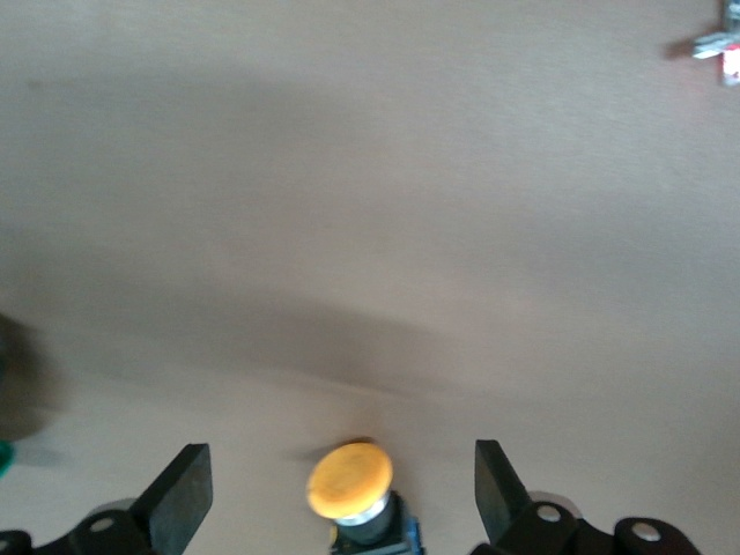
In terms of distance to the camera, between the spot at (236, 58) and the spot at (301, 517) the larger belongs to the spot at (301, 517).
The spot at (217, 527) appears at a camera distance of 0.24m.
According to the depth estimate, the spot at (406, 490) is 0.23m from the camera.
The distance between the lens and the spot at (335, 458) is 0.21m.
